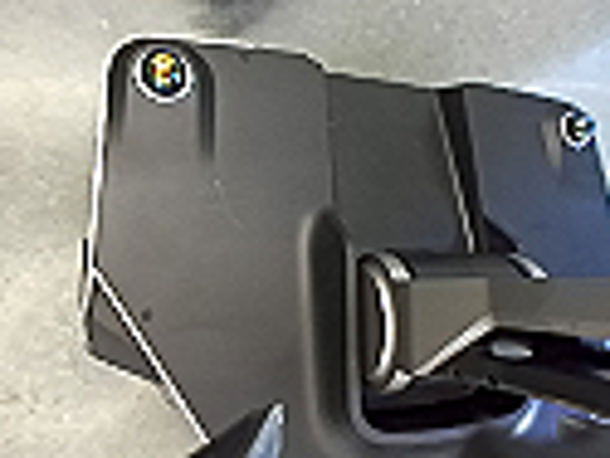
Is it the case that the spot at pixel x=231, y=343 lies farther from the camera than the angular grey jointed bar seen at x=436, y=319? Reply YES or NO. Answer: YES
Estimate the distance from the camera to the spot at pixel x=348, y=26. I need it in m. Leave out the unit. Answer: 0.867
I need to know which of the spot at pixel x=212, y=436 and the spot at pixel x=75, y=411 is farther from the camera. Answer: spot at pixel x=75, y=411
Where along the depth axis is the spot at pixel x=192, y=241, counting from the camera (m)? Leave out the unit. Answer: 0.431
How far from the camera would you say the spot at pixel x=500, y=133 is (m)? Leave out the unit. Answer: 0.573
Checking: how far is the spot at pixel x=334, y=138 from my camera right now (m)? Leave out the unit. Answer: 0.537
